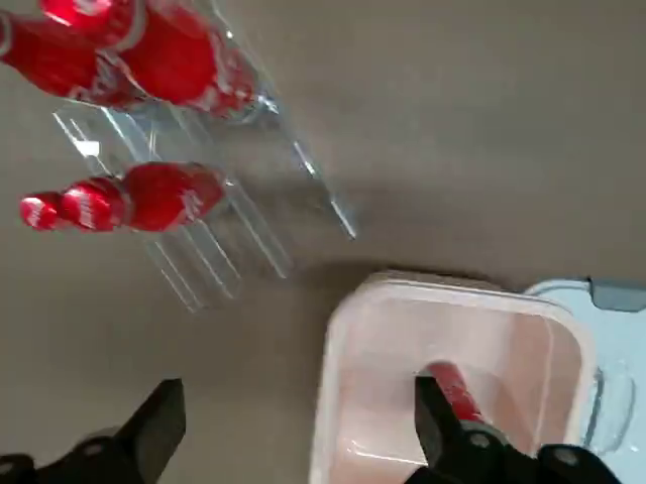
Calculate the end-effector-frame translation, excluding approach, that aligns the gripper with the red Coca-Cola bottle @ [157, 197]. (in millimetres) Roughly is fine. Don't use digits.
left one hundred six millimetres, up seventy-three millimetres
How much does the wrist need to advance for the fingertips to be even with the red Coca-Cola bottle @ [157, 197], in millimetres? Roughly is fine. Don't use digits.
one hundred twenty millimetres
